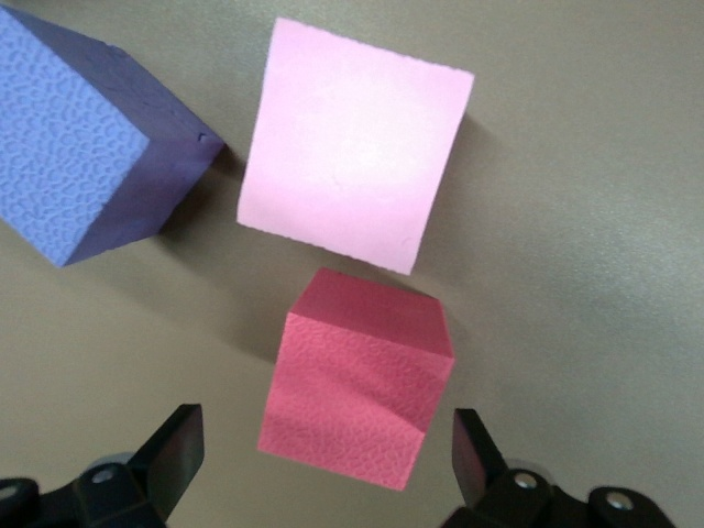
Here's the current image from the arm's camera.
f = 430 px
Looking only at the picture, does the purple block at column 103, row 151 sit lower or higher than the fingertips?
Higher
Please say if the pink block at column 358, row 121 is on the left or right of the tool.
Right
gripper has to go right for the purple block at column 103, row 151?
No
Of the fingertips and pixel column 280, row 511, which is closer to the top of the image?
The fingertips
